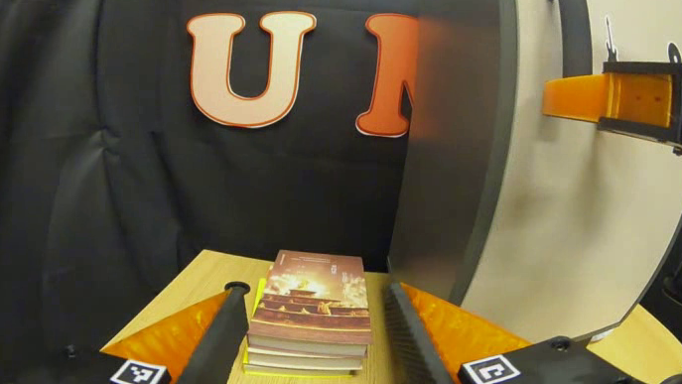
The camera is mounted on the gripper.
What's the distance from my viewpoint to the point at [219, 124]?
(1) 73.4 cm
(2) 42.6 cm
(1) 73.4 cm
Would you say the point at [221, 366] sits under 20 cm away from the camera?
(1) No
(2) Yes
(2) Yes
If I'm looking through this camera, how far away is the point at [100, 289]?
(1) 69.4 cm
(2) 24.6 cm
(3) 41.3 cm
(1) 69.4 cm
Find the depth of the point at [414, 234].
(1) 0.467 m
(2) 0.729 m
(1) 0.467 m
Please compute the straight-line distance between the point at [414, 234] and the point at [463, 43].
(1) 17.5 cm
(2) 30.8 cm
(2) 30.8 cm
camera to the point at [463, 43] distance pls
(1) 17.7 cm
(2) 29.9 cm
(2) 29.9 cm
